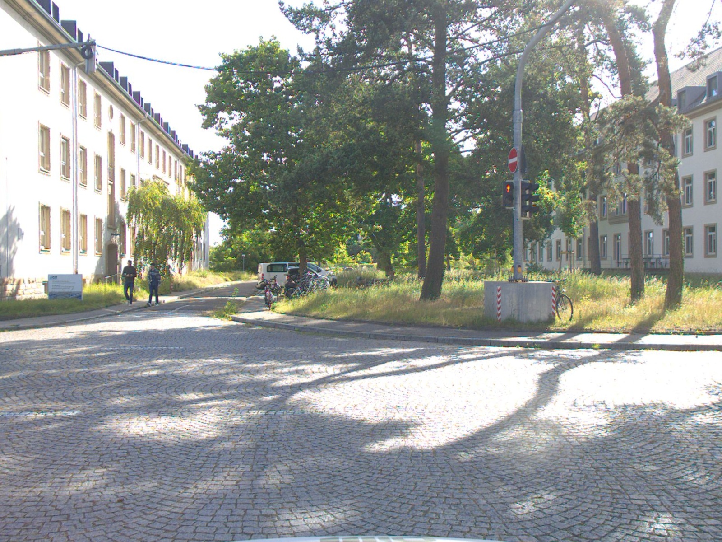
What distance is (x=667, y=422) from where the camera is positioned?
7.20 metres

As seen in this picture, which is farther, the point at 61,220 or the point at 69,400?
the point at 61,220

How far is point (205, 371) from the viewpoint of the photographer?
10543 mm

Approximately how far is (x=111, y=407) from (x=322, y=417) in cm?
239

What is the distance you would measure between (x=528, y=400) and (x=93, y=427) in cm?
467

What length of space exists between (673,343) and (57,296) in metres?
22.3

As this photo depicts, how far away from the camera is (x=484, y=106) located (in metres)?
21.1

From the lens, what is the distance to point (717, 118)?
5008cm

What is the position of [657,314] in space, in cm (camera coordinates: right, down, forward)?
(735, 103, 1833)

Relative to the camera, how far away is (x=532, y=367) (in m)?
10.9

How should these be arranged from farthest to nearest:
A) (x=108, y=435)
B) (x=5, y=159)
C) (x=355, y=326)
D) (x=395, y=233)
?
(x=395, y=233)
(x=5, y=159)
(x=355, y=326)
(x=108, y=435)

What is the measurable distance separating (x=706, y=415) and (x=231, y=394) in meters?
5.26

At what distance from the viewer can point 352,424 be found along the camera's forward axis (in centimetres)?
723

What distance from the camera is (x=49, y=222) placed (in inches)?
1324

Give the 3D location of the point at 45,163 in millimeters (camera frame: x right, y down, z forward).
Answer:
(-14700, -4764, 33527)

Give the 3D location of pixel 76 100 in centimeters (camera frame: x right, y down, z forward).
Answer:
(-1485, -846, 3754)

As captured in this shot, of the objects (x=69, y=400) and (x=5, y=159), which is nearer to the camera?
(x=69, y=400)

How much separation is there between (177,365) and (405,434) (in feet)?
17.3

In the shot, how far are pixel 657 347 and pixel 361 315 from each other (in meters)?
8.09

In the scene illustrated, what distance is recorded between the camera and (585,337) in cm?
1554

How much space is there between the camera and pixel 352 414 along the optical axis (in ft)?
24.9

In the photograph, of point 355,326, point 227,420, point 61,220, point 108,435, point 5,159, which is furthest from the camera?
point 61,220

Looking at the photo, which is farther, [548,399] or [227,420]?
[548,399]
